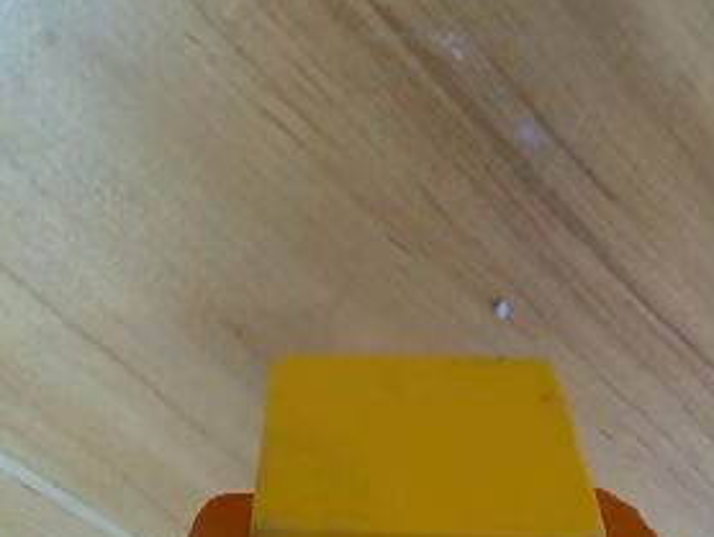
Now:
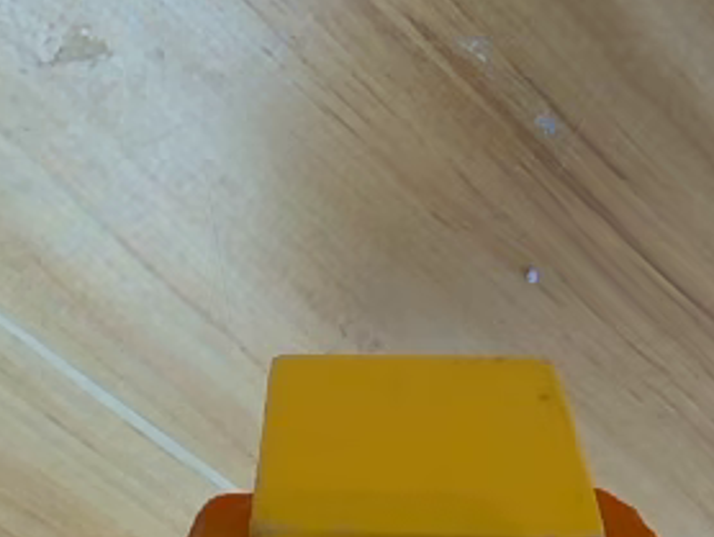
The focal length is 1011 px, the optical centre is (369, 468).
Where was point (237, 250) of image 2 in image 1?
[151, 279]
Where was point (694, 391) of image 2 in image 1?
[671, 431]
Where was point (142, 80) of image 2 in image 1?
[28, 70]
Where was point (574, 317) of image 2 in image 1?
[545, 353]
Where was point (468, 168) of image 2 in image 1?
[435, 185]
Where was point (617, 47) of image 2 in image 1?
[616, 47]
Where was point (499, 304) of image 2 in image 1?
[462, 340]
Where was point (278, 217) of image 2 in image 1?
[203, 240]
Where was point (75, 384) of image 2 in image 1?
out of view
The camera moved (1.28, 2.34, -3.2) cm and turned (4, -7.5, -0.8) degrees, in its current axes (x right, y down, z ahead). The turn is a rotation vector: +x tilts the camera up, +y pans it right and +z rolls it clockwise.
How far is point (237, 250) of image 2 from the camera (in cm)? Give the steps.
In image 1: (151, 279)
Lens distortion: small
Without the rotation = (151, 279) rotated by (-4, 7.5, 0.8) degrees = (290, 352)
Disparity in y = 352 - 250 = 102 px
Pixels from centre = 352 - 468 = -116 px
Depth = (focal length · move down - pixels from centre · move ahead) / disparity = (1011 · 2.34 - (-116) · (-3.2)) / 102 = (2365.74 - 371.2) / 102 = 1994.54 / 102 = 19.6 cm
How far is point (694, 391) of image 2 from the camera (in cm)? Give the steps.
In image 1: (671, 431)
Lens distortion: small
Without the rotation = (671, 431) rotated by (-4, 7.5, 0.8) degrees = (822, 507)
Disparity in x = 822 - 694 = 128 px
Pixels from centre = 822 - 369 = 453 px
Depth = (focal length · move right - pixels from centre · move ahead) / disparity = (1011 · 1.28 - 453 · (-3.2)) / 128 = (1294.08 - (-1449.6)) / 128 = 2743.68 / 128 = 21.4 cm
